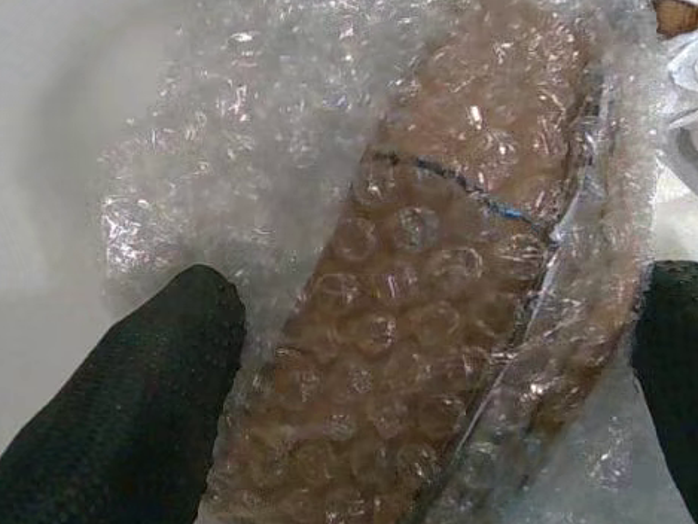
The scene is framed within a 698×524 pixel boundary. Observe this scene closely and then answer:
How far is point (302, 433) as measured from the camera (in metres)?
0.09

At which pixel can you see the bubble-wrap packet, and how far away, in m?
[445, 295], 0.082 m

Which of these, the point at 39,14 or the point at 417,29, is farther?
the point at 39,14

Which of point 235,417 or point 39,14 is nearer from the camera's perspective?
point 235,417

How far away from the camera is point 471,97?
0.09m

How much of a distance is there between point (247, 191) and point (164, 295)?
23 millimetres

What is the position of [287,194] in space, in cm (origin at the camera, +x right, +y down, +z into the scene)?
(-1.0, -1.1, 9.7)

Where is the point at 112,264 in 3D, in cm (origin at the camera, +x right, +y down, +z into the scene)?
(-4.2, 0.0, 10.8)

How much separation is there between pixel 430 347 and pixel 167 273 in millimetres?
48

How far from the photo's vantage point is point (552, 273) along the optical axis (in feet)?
0.27

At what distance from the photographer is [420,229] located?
8.3cm

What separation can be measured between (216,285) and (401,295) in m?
0.03

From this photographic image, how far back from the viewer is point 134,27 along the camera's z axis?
124 millimetres

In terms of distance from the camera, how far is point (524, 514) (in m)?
0.09

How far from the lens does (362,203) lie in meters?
0.09

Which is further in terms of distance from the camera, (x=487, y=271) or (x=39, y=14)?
(x=39, y=14)

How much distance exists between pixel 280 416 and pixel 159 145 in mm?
52

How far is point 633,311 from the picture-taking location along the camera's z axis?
3.34 inches
